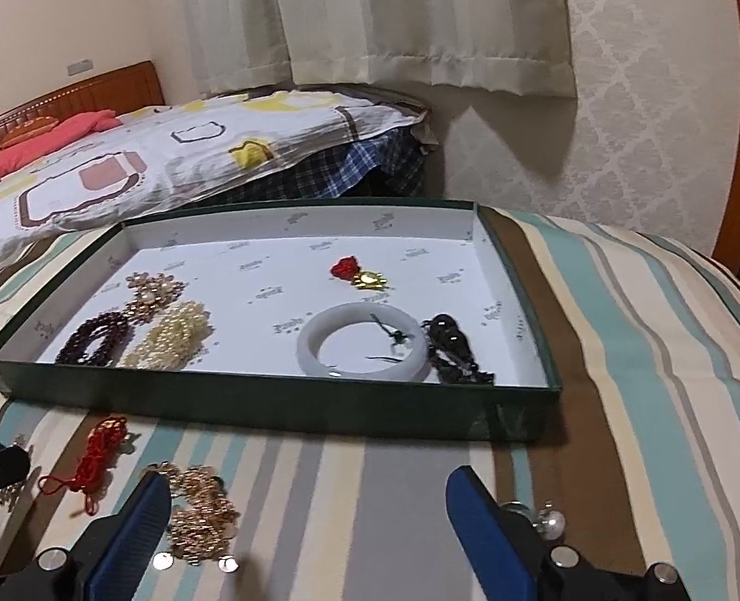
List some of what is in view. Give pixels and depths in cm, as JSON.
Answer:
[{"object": "striped bed cover", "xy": [385, 577], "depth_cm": 11.6}]

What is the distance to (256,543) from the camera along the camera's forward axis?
0.12m

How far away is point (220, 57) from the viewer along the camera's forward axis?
124.0 centimetres

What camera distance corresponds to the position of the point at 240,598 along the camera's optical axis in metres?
0.11

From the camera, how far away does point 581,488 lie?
14.4cm

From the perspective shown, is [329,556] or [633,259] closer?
[329,556]

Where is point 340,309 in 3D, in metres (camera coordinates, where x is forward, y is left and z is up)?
(0.234, 0.017, -0.005)

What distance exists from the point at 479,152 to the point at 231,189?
1.862 feet

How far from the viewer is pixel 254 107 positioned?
91.4cm

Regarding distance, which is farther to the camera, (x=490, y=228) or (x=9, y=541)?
(x=490, y=228)

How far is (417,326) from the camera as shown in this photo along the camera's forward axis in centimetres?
21.9

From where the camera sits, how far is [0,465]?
116 mm

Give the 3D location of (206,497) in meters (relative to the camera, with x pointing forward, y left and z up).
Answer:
(0.134, 0.063, -0.076)

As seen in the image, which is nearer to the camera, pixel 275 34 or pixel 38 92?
pixel 275 34

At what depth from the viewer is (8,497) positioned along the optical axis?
0.402 feet

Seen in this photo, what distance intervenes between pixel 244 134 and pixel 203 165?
133mm

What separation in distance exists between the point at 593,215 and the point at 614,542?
2.536 feet

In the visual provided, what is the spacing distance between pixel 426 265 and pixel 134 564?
0.873 ft
